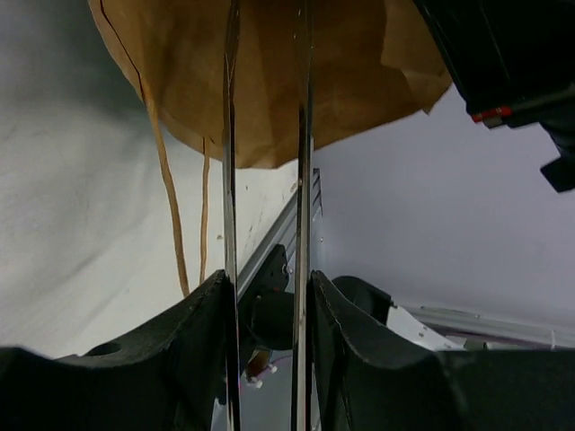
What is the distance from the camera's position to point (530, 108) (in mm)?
185

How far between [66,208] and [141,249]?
0.212 ft

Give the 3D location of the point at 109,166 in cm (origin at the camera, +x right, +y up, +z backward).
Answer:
(-11.3, 3.2, -21.3)

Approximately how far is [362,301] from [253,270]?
0.432 feet

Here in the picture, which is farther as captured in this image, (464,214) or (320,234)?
(320,234)

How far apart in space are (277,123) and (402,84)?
0.093 m

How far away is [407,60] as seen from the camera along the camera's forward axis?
213 mm

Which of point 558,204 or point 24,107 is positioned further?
point 558,204

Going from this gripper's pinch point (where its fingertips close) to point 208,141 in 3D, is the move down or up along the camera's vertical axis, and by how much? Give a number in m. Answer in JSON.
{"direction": "up", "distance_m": 0.072}

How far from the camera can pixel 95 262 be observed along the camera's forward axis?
0.690 ft

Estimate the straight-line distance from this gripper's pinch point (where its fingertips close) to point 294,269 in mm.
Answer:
385

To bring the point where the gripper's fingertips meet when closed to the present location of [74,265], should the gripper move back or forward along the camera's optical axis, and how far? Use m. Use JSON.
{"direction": "forward", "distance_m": 0.049}

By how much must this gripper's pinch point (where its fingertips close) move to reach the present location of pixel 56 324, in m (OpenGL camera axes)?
(-0.122, -0.034, -0.042)

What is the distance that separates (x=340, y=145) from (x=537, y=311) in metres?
0.467

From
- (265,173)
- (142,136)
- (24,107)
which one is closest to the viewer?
(24,107)

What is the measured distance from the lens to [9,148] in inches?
6.31

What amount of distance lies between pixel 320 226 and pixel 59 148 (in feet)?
1.732

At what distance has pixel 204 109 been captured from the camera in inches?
7.98

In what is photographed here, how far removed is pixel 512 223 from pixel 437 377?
2.059 feet

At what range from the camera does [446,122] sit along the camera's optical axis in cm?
52.1

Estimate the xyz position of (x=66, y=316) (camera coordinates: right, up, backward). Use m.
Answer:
(-0.128, -0.055, -0.196)

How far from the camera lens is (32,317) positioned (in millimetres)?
178

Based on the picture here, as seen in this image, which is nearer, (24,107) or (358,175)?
(24,107)

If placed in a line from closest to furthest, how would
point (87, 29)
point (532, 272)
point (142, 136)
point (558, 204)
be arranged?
point (87, 29)
point (142, 136)
point (558, 204)
point (532, 272)

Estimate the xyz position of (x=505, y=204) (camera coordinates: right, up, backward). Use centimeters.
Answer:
(33.7, 2.2, -55.1)

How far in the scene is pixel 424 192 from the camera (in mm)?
589

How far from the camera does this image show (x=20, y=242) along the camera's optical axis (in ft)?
0.553
